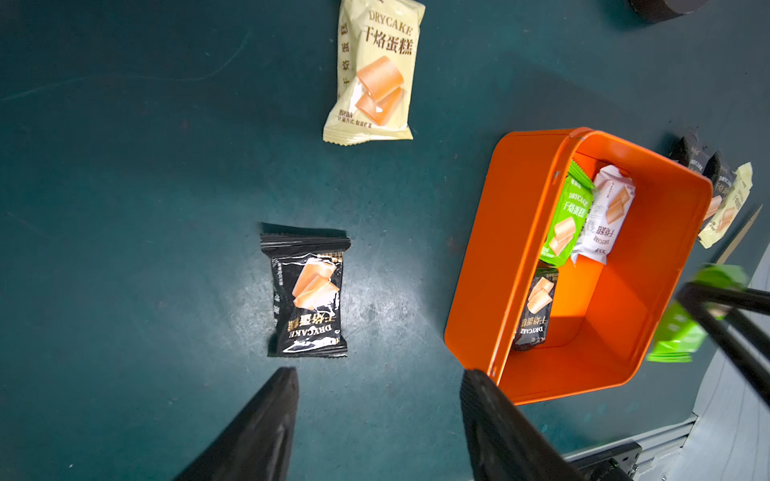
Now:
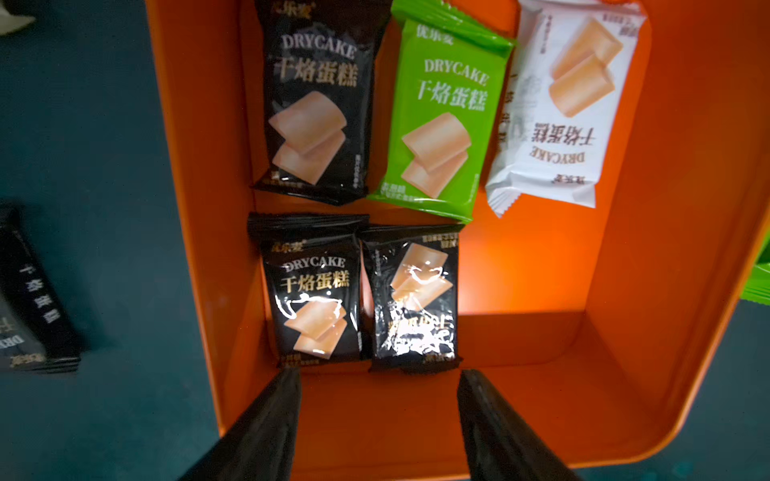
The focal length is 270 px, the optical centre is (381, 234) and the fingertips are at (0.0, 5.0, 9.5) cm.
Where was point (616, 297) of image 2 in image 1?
[605, 310]
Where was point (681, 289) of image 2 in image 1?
[640, 307]
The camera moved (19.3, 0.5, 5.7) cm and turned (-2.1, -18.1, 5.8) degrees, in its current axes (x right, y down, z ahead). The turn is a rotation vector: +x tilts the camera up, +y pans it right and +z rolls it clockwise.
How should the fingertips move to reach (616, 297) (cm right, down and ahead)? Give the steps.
Match in image 1: (605, 310)
Lens distortion: small
Without the rotation = (605, 310) rotated by (2.1, 18.1, -5.8) degrees = (816, 292)
Disparity in x = 816 − 616 = 200 px
Pixels from centre = 816 − 381 = 435 px
Depth = (focal length × move right − pixels from centre × move ahead) / disparity = (270 × 19.3 − 435 × 5.7) / 200 = (5211 − 2479.5) / 200 = 2731.5 / 200 = 13.7 cm
Right of the camera ≈ 12.0 cm
Down from the camera ≈ 3.0 cm
Offset = (right, down, depth) − fingertips = (12.0, 3.0, 13.7) − (0.0, 5.0, 9.5) = (12.0, -2.0, 4.2) cm
Between the fingers? no
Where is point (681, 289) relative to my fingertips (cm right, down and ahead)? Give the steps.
Match in image 1: (640, 307)
Lens distortion: small
Without the rotation = (640, 307) rotated by (2.1, 18.1, -5.8) degrees = (893, 286)
Disparity in x = 893 − 681 = 212 px
Pixels from centre = 893 − 381 = 512 px
Depth = (focal length × move right − pixels from centre × move ahead) / disparity = (270 × 19.3 − 512 × 5.7) / 212 = (5211 − 2918.4) / 212 = 2292.6 / 212 = 10.8 cm
Right of the camera = (x − centre x) × depth / focal length = (681 − 381) × 10.8 / 270 = 12.0 cm
Down from the camera = (y − centre y) × depth / focal length = (289 − 234) × 10.8 / 270 = 2.2 cm
Offset = (right, down, depth) − fingertips = (12.0, 2.2, 10.8) − (0.0, 5.0, 9.5) = (12.0, -2.8, 1.3) cm
Between the fingers? no
